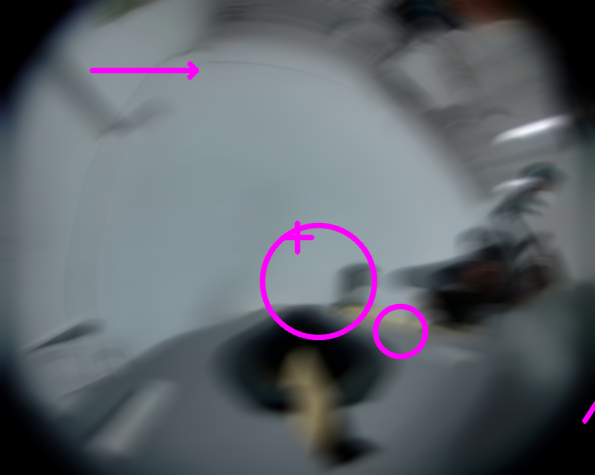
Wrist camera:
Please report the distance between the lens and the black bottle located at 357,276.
58.1 cm
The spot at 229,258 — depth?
47.9 cm
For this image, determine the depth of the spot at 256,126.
52.0 cm
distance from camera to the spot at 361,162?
70.1 cm
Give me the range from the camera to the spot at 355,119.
71.5 cm
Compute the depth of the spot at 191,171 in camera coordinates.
43.5 cm
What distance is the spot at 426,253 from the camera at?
92.4 cm
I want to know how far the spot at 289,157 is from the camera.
56.7 cm
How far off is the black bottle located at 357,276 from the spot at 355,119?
95.3 cm
